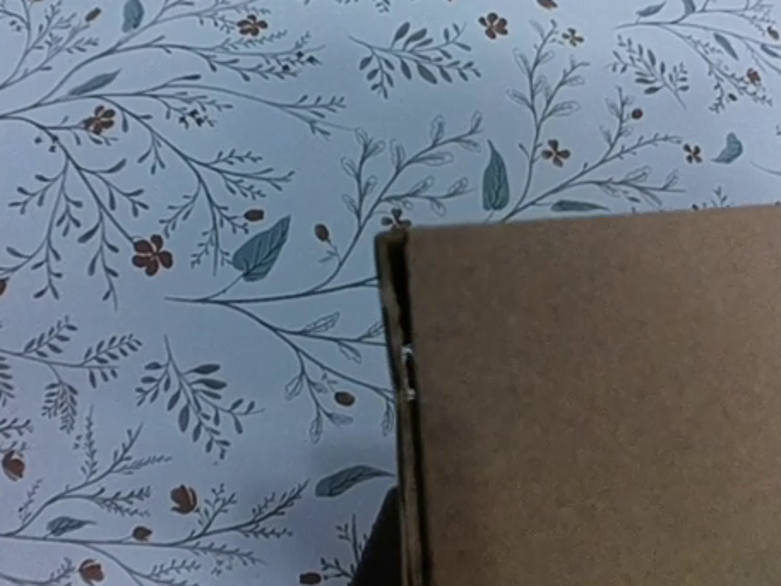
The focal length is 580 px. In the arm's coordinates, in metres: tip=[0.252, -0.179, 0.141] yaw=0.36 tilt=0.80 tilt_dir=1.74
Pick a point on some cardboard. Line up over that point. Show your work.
Cardboard: pixel (682, 422)
Going straight down, the gripper lands at: (433, 514)
Error right in the image ≈ 0.022 m
Error up in the image ≈ 0.016 m
Image right, in the arm's axes = (cos(yaw), sin(yaw)) = (cos(0.36), sin(0.36)) = (0.936, 0.352)
Image up, in the arm's axes = (-sin(yaw), cos(yaw)) = (-0.352, 0.936)
Move = error right × image right + error up × image up = 0.022 × (0.936, 0.352) + 0.016 × (-0.352, 0.936) = (0.015, 0.023) m
Goal = tip + move = (0.252, -0.179) + (0.015, 0.023) = (0.267, -0.156) m
Distance to move = √(0.015² + 0.023²) = 0.027 m
Lined up to begin with (within 0.02 m)? 0.027 ≥ 0.02, so no
